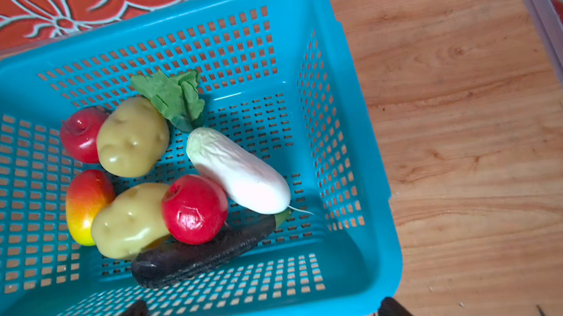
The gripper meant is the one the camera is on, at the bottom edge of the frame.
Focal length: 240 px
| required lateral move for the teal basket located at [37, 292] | Left. |
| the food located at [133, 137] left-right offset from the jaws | 137 millimeters to the left. |
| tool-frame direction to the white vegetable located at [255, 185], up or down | Down. |
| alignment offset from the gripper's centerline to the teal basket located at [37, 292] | 226 millimeters to the left / 122 millimeters down. |
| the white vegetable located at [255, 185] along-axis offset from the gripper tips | 141 millimeters. |
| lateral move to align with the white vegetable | 7 millimeters to the left. |
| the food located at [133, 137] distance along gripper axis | 186 millimeters. |
